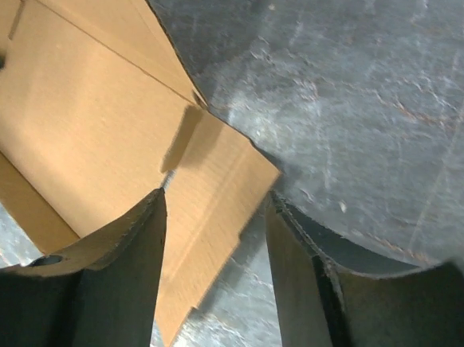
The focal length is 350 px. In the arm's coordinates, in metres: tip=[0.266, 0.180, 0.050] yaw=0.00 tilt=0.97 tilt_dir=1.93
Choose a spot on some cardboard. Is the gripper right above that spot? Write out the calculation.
Cardboard: at (75, 128)
Where the gripper would land: (252, 187)
Offset right in the image: about -0.137 m
Offset up in the image: about 0.037 m
Image right, in the arm's axes = (cos(yaw), sin(yaw)) = (cos(0.00), sin(0.00)) = (1.000, 0.000)
Image up, in the arm's axes = (-sin(yaw), cos(yaw)) = (0.000, 1.000)
Move = offset right * image right + offset up * image up = -0.137 * (1.000, 0.000) + 0.037 * (0.000, 1.000) = (-0.137, 0.037) m
New position = tip + move = (0.266, 0.180) + (-0.137, 0.037) = (0.129, 0.217) m
Length of the move = sqrt((-0.137)^2 + 0.037^2) = 0.142 m
Lined up (within 0.02 m)? 0.142 >= 0.02, so no
